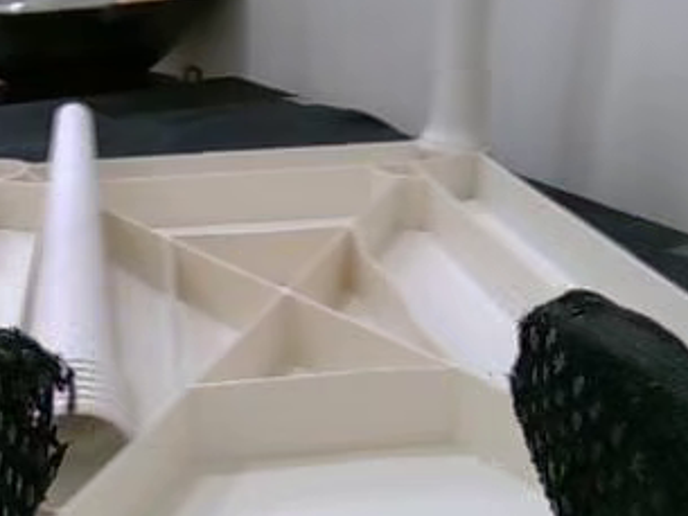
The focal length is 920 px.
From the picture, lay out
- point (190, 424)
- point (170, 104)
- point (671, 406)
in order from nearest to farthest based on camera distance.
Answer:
point (671, 406) < point (190, 424) < point (170, 104)

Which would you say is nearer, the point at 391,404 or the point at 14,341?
the point at 14,341

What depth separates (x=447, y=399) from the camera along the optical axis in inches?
12.34

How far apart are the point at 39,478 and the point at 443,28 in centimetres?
54.0

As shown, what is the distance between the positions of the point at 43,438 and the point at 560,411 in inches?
2.13

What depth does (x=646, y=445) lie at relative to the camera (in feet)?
0.255

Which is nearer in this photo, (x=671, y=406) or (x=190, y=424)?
(x=671, y=406)

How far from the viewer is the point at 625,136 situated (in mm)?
670

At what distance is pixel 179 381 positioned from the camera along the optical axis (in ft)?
1.160

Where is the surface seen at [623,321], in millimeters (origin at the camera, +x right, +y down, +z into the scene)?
(27, 6, 94)

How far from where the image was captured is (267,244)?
1.464ft

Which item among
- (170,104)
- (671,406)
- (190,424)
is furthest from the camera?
(170,104)

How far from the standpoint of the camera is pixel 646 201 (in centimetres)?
66.1

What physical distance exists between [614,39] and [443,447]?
43.6 centimetres

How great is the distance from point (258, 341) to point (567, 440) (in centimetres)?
26.6

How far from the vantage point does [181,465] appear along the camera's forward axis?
29.2 cm

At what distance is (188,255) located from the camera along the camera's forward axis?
1.364ft

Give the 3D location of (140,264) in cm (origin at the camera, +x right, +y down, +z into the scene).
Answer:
(-9.9, 0.3, 43.9)

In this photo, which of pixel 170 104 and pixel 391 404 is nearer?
pixel 391 404

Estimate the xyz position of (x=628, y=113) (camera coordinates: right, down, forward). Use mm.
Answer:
(191, -98, 666)

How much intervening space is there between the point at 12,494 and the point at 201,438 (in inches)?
8.50

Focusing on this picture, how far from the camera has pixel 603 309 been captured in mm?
97
